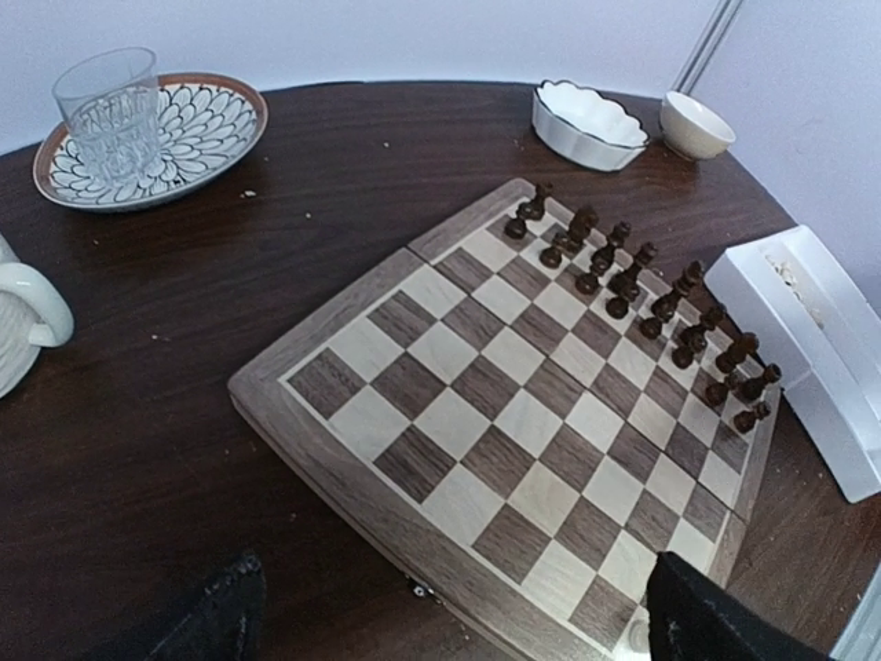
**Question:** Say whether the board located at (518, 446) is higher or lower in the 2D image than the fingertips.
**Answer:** higher

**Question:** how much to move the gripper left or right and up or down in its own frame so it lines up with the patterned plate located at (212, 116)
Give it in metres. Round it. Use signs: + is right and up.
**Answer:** (-0.23, 0.13)

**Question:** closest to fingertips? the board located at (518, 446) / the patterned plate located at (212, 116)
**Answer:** board

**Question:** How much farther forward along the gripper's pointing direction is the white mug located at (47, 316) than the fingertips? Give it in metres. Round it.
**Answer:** 0.11

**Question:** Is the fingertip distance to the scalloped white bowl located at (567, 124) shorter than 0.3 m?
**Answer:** no

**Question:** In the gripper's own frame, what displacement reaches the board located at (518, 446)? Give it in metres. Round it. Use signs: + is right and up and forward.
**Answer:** (0.03, -0.06, 0.13)

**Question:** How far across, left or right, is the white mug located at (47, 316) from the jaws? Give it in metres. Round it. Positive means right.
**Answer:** -0.22

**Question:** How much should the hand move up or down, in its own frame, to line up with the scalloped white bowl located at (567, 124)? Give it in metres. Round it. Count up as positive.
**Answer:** 0.11

